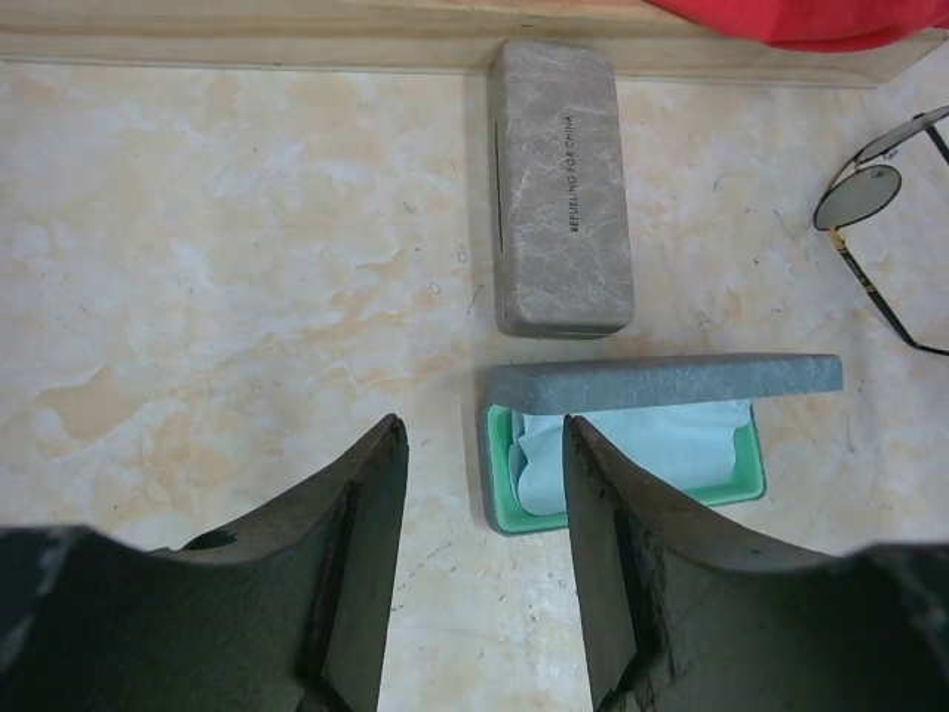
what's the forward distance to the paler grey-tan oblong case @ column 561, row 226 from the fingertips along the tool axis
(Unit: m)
0.161 metres
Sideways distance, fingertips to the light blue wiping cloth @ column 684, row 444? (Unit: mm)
112 millimetres right
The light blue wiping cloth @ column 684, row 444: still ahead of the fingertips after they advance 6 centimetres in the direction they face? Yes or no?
yes
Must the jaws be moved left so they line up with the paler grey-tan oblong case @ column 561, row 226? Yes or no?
no
